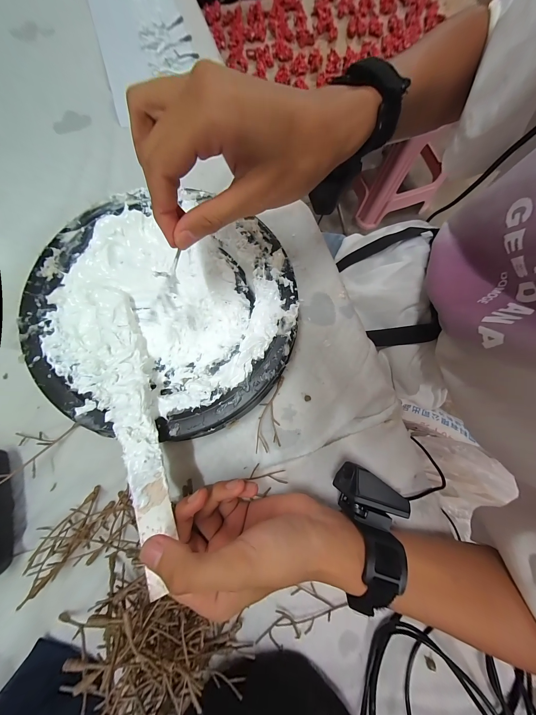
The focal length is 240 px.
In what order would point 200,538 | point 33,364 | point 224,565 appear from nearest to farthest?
point 224,565 < point 200,538 < point 33,364

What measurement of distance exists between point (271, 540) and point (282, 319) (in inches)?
7.22

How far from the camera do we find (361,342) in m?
0.293

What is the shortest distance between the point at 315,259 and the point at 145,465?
28.8 cm

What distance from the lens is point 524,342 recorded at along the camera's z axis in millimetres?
181

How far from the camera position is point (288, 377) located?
0.893 feet

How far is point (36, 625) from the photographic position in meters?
0.209

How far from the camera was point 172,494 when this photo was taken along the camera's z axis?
0.245 meters

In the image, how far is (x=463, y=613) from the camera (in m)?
0.188

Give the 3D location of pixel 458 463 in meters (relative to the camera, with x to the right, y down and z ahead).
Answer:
(0.403, 0.224, 0.511)

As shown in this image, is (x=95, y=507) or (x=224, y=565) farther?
(x=95, y=507)

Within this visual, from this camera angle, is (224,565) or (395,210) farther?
(395,210)

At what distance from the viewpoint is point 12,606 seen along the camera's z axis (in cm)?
21.1

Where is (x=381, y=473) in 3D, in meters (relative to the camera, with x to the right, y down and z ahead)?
(0.121, 0.124, 0.257)

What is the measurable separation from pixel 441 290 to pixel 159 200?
28.7 centimetres

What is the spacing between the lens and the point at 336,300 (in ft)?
0.974

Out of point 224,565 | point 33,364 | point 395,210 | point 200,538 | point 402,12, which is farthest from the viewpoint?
point 395,210

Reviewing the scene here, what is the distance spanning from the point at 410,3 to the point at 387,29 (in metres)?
0.126

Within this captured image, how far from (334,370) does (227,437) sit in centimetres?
14.2

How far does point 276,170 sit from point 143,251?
18.6cm

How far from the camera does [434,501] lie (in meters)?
0.256

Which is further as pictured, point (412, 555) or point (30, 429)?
point (30, 429)

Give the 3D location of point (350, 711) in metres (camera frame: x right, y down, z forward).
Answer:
(0.073, 0.312, 0.213)
